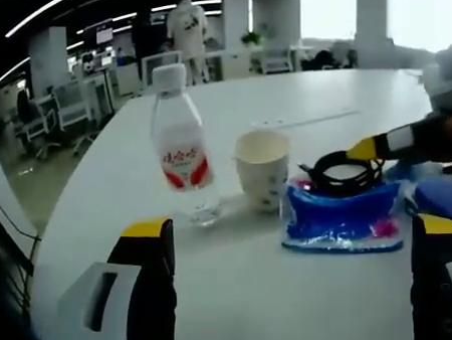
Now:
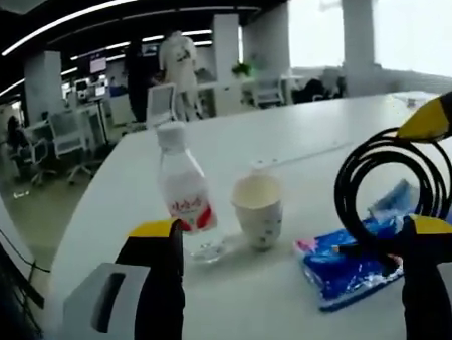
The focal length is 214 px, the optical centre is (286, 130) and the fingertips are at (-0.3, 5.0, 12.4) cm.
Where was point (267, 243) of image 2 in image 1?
[271, 206]
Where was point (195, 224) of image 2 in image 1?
[189, 180]
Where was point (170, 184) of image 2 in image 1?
[164, 134]
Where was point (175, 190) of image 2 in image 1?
[168, 140]
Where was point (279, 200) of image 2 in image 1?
[286, 156]
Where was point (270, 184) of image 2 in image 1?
[276, 140]
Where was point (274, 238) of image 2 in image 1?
[279, 200]
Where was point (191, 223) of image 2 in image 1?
[184, 179]
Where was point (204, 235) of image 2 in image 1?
[199, 193]
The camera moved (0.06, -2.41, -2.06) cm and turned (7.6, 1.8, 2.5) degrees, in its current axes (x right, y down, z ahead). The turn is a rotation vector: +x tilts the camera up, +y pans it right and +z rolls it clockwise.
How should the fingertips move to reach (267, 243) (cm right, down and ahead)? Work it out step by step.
Match in image 1: (271, 206)
Lens distortion: too large to triangulate
Depth by eye ≈ 24.6 cm
Right of the camera ≈ -2.4 cm
Down from the camera ≈ 14.5 cm
Offset = (right, down, depth) - fingertips = (-2.4, 14.5, 24.6) - (-0.3, 5.0, 12.4) = (-2.1, 9.5, 12.2) cm
Between the fingers? no
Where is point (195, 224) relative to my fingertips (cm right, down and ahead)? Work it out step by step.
Match in image 1: (189, 180)
Lens distortion: too large to triangulate
Depth by eye ≈ 19.7 cm
Right of the camera ≈ -9.7 cm
Down from the camera ≈ 10.0 cm
Offset = (right, down, depth) - fingertips = (-9.7, 10.0, 19.7) - (-0.3, 5.0, 12.4) = (-9.4, 5.0, 7.3) cm
Between the fingers? no
